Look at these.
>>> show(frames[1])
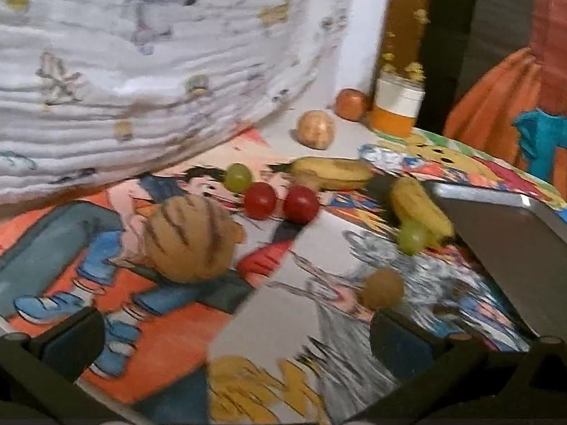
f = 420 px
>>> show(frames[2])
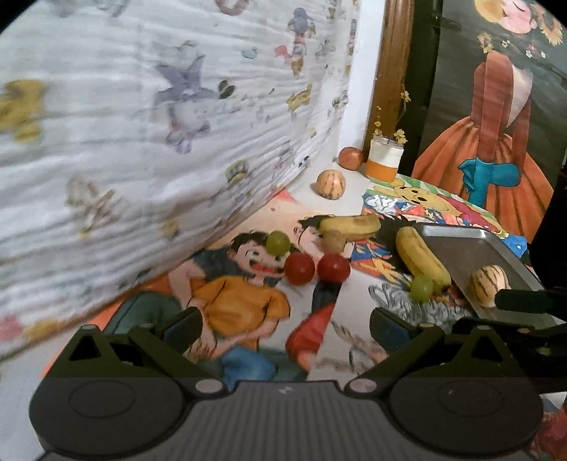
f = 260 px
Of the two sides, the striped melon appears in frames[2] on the right.
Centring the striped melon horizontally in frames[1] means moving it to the right.
